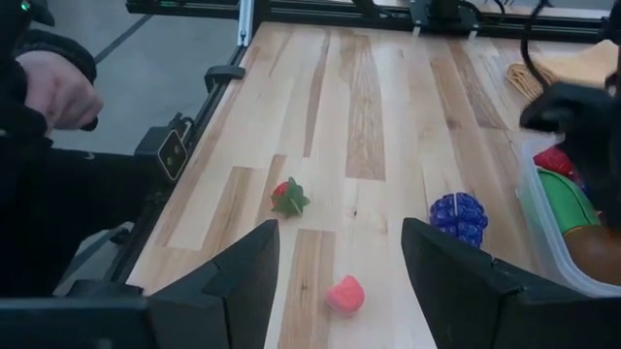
To point my fingers straight at the small pink fruit, up or down in my image?
[A] down
[B] up
A
How much more must the gripper move forward for its fingers to be level with the small pink fruit?
[A] 10.3cm
[B] 4.8cm
[C] 7.0cm
[D] 15.2cm
A
What lateral offset separates the small pink fruit from the gripper's fingertips?
right by 1.6cm
